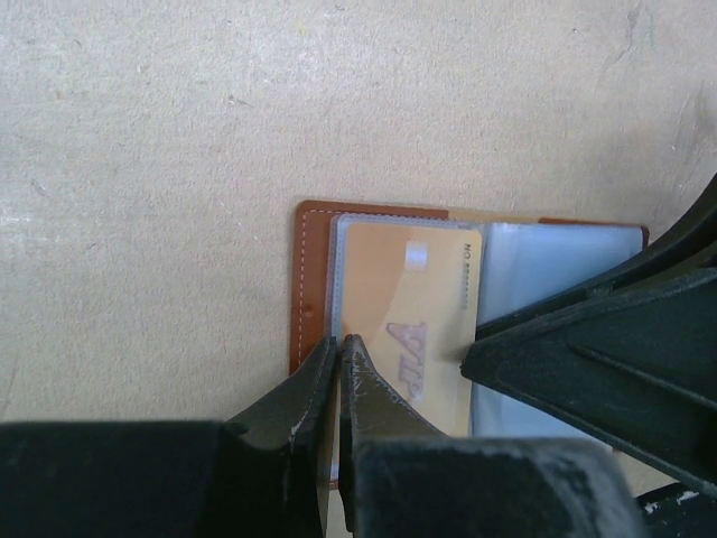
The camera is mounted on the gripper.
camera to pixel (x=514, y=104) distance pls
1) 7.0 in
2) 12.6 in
1)
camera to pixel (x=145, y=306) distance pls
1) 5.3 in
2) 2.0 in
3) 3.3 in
1)
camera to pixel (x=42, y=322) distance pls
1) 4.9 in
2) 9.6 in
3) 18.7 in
1)
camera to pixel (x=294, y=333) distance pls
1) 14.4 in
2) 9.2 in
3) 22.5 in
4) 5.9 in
4)
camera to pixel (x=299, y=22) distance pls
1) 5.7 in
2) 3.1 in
1)
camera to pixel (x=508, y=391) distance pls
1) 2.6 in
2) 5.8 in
2)
